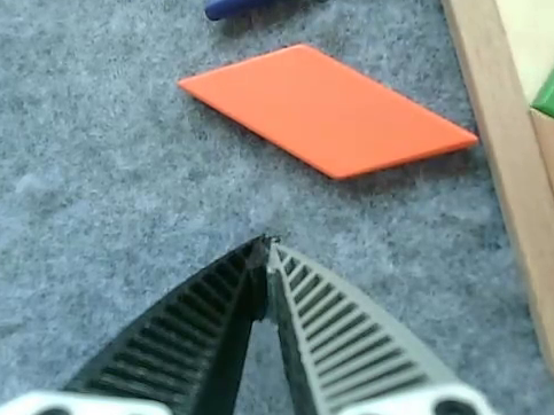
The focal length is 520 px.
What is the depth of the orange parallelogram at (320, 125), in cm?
12.6
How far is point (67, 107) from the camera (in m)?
0.144
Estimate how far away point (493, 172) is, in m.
0.122
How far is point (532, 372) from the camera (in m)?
0.123
